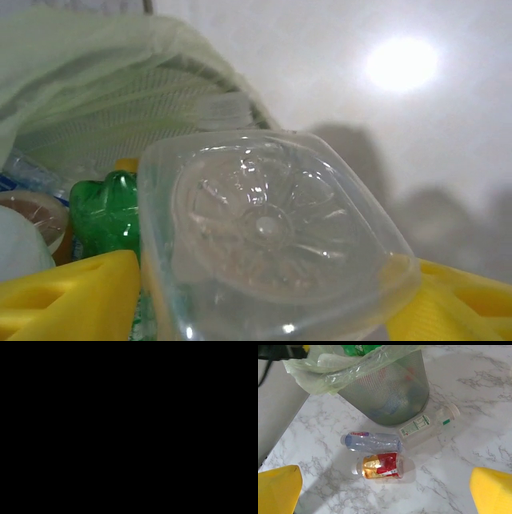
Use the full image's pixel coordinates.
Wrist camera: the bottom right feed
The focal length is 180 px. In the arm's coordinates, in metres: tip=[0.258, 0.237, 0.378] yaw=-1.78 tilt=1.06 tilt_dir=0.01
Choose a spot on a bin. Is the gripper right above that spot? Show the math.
Bin: at (389, 387)
Going straight down, the gripper lands at: (448, 512)
Offset right in the picture ≈ -0.059 m
Offset up in the picture ≈ 0.207 m
Picture right, in the arm's axes = (cos(yaw), sin(yaw)) = (cos(-1.78), sin(-1.78)) = (-0.208, -0.978)
Picture up, in the arm's axes = (-sin(yaw), cos(yaw)) = (0.978, -0.208)
Move = offset right × picture right + offset up × picture up = -0.059 × (-0.208, -0.978) + 0.207 × (0.978, -0.208) = (0.215, 0.015) m
New position = tip + move = (0.258, 0.237) + (0.215, 0.015) = (0.473, 0.252) m
Distance to move = √(0.215² + 0.015²) = 0.216 m
Lined up (within 0.02 m)? 0.216 ≥ 0.02, so no
